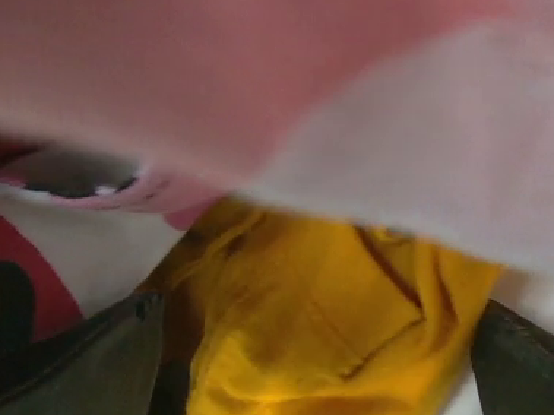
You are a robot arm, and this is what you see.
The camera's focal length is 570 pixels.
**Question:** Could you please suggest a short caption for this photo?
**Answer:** Crumpled yellow cloth between gripper fingers

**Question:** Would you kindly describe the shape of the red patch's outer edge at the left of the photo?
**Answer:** The red patch has a rounded, curved outer edge.

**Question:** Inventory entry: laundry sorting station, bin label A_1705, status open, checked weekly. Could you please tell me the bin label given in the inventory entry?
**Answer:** A_1705

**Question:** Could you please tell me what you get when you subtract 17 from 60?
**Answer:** Subtracting 17 from 60 gives 43.

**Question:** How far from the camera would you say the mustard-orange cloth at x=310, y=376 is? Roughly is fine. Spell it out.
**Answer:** fifteen centimetres

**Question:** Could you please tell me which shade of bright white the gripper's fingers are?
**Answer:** The gripper's fingers are not bright white; they look dark, grey to black.

